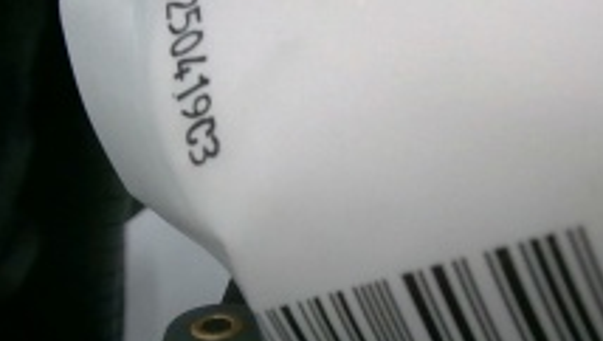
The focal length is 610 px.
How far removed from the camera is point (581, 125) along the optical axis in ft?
0.159

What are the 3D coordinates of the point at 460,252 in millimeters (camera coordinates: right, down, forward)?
(15, 8, 55)

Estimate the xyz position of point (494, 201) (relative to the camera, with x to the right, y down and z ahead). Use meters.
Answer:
(0.017, 0.003, 0.053)

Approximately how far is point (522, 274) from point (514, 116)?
1.4 cm

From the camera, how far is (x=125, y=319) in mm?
334

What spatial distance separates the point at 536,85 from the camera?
0.165 ft

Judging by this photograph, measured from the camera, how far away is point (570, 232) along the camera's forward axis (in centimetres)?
5.0

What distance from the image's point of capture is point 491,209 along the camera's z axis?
5.3cm

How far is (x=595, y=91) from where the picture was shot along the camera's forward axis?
4.8 centimetres

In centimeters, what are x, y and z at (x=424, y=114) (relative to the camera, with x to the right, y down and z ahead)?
(1.1, -0.5, 5.5)

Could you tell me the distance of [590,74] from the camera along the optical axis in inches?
1.90

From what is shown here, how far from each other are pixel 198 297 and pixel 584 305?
27.3 centimetres

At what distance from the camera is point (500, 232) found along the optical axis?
0.173 ft

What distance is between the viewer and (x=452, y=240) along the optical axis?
55mm

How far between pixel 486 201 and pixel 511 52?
13 mm
